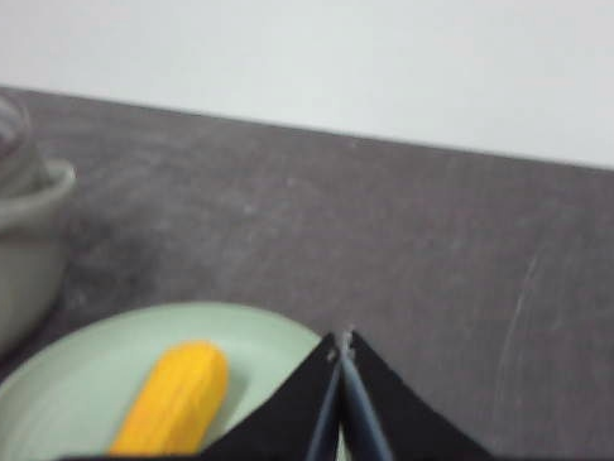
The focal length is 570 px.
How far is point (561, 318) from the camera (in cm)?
44.8
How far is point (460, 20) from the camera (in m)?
0.713
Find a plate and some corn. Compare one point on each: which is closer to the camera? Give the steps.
Plate: pixel (67, 389), depth ≈ 33.8 cm
Corn: pixel (176, 397), depth ≈ 29.9 cm
Compare the depths: 29.9 < 33.8
Closer: corn
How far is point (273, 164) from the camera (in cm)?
69.4
